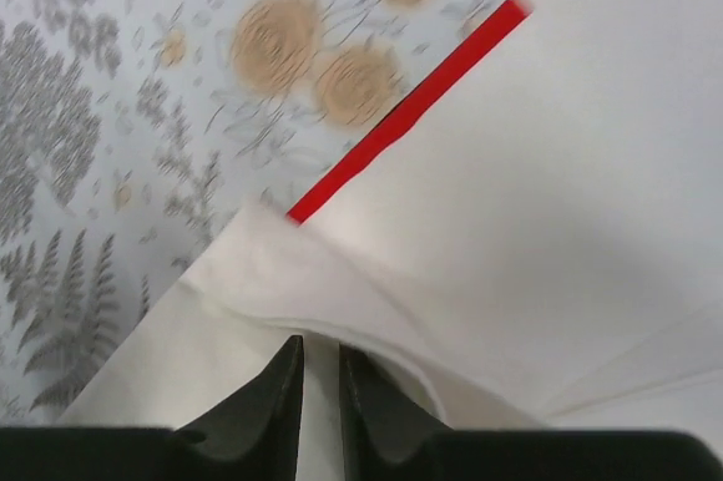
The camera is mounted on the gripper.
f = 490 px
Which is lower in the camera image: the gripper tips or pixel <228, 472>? pixel <228, 472>
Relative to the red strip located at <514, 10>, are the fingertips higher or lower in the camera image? lower
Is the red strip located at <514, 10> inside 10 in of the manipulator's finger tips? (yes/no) yes
